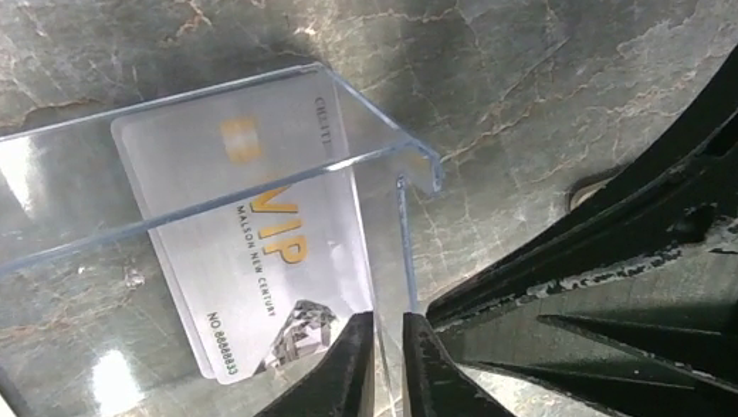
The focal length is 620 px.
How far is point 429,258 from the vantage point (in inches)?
8.19

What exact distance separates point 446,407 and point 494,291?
0.068 m

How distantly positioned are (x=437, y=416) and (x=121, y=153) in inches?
4.30

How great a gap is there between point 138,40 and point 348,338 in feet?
0.281

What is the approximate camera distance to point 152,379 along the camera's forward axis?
191 mm

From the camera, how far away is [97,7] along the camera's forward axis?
14.3cm

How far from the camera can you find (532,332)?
15.1 cm

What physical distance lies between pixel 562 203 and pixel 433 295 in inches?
2.23

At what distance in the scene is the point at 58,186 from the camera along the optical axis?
156 mm

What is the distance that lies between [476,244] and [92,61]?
12.9 cm

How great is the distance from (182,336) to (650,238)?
13.6 cm

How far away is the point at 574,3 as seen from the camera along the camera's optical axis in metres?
0.183

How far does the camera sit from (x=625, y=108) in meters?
0.208

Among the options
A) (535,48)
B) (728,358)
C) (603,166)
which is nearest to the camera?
(728,358)

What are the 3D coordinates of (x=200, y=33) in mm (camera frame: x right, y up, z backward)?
(-40, 42, -152)

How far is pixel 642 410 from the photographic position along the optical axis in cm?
14.8

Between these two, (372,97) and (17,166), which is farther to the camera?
(372,97)

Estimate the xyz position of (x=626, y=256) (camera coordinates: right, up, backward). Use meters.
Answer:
(0.054, -0.010, -0.126)

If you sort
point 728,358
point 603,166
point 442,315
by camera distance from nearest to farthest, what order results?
point 728,358 → point 442,315 → point 603,166

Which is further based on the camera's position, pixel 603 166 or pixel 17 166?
pixel 603 166

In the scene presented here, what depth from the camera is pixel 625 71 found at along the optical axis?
201mm

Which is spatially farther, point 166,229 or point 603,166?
point 603,166

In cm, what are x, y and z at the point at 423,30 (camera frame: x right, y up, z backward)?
(1.5, 4.8, -17.1)
